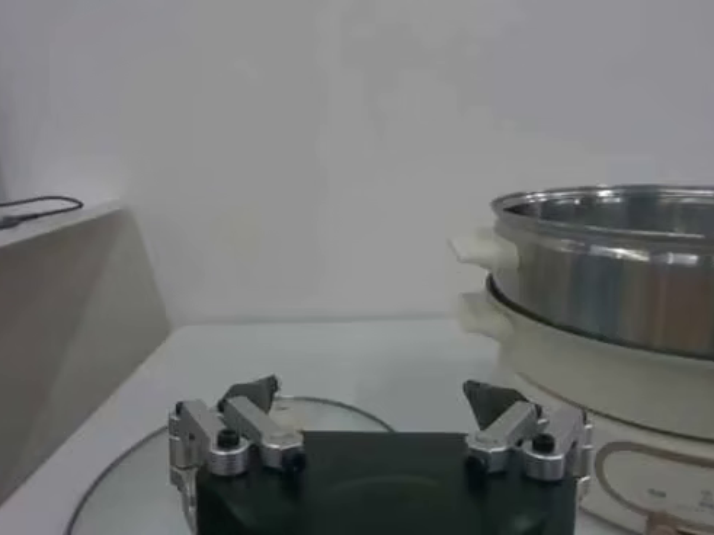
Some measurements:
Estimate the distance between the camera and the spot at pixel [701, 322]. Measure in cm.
28.5 centimeters.
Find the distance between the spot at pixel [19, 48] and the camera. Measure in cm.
68.8 centimeters.
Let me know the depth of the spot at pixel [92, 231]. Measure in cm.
75.2 centimeters.
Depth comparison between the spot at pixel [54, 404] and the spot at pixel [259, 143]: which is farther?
The spot at pixel [54, 404].
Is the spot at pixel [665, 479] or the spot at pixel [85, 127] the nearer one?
The spot at pixel [665, 479].
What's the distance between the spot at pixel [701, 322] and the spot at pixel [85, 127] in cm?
78.7 centimeters.
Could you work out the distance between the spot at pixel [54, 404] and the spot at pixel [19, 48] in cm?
58.4 centimeters.
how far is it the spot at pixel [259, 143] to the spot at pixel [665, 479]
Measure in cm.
61.3 centimeters.
